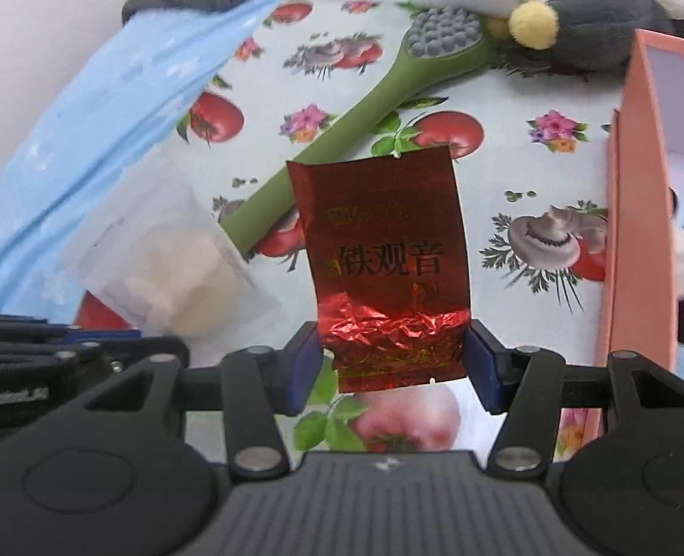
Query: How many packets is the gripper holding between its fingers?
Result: The gripper is holding one packet.
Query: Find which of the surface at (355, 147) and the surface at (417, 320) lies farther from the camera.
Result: The surface at (355, 147)
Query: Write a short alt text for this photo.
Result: A black gripper holds a shiny packet above a patterned tablecloth.
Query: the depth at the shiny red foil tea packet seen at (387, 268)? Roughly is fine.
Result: 127 millimeters
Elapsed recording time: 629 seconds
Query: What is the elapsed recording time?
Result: The elapsed recording time is 629 seconds.
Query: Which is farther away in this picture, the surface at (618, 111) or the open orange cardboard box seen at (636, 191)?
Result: The surface at (618, 111)
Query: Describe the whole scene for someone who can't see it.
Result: A black two-fingered gripper holds a small foil packet over a white cloth printed with tomatoes, mushrooms and flowers. Around it are a long green tool with a grey bumpy head, a clear plastic bag with something pale inside, and a pinkish-orange box at the right edge. A light blue cloth or sheet runs along the left side.
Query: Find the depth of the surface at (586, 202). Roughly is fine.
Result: 321 millimeters
